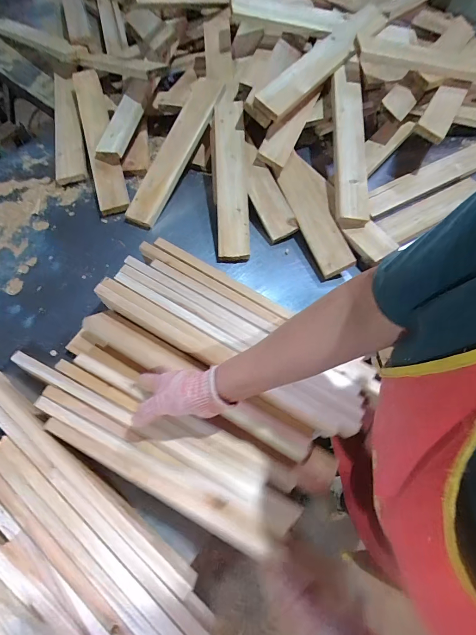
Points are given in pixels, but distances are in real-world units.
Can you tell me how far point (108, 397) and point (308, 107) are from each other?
83.6 centimetres

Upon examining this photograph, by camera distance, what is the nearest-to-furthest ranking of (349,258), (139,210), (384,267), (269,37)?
(384,267) < (349,258) < (139,210) < (269,37)

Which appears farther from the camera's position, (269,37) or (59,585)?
(269,37)

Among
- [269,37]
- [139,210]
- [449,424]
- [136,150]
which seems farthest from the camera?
[269,37]

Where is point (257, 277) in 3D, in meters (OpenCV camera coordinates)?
(0.043, -0.086, 0.710)

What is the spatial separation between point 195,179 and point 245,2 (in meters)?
0.47

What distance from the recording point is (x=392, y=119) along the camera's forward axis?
2.882 feet

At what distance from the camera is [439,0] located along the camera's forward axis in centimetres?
108.2

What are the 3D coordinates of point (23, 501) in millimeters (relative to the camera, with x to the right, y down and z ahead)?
(-305, 262, 434)

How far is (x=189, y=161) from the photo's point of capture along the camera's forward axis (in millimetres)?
869

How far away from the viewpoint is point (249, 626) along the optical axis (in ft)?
3.13

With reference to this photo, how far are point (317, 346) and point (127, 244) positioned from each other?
1.859 ft

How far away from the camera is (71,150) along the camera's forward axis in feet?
2.84

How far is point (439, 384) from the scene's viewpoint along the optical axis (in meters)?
0.23

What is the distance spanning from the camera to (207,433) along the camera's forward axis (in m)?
0.48

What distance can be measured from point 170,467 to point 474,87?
1.26 metres

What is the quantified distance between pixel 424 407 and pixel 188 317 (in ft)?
1.39

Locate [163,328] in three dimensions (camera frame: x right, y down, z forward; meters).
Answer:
(-0.135, 0.022, 0.573)

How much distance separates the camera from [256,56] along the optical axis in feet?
2.92

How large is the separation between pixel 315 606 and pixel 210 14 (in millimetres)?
1447

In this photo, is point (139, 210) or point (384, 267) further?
point (139, 210)

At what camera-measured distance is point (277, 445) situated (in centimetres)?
49.1

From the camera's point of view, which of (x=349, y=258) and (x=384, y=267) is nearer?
(x=384, y=267)
